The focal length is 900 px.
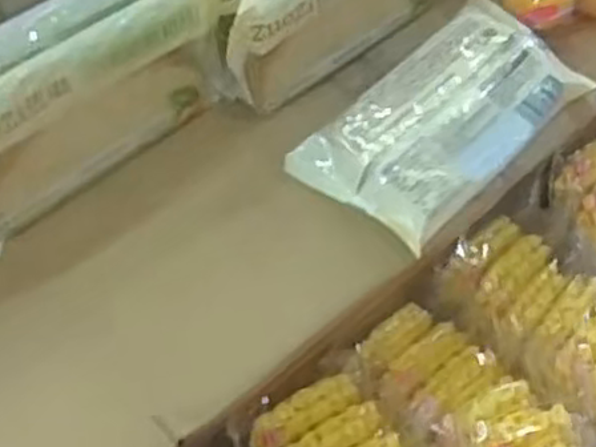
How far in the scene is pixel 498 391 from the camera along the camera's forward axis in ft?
1.974

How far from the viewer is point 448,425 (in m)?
0.587

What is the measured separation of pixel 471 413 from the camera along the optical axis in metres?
0.592

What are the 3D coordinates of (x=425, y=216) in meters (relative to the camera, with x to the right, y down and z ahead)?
(0.075, -0.003, 0.525)

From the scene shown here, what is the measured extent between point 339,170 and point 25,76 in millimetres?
183

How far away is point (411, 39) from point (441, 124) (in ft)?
0.315

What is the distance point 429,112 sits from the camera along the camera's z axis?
0.561 m

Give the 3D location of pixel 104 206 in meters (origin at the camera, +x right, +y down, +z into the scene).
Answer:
(-0.115, -0.008, 0.556)

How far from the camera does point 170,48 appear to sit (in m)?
0.550

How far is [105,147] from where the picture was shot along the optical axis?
54.8cm

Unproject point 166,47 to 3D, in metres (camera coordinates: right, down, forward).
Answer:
(-0.075, -0.101, 0.548)

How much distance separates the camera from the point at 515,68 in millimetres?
581

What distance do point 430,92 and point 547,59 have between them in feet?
0.280

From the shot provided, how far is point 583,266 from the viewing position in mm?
657

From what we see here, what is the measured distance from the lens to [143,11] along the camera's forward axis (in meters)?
0.527
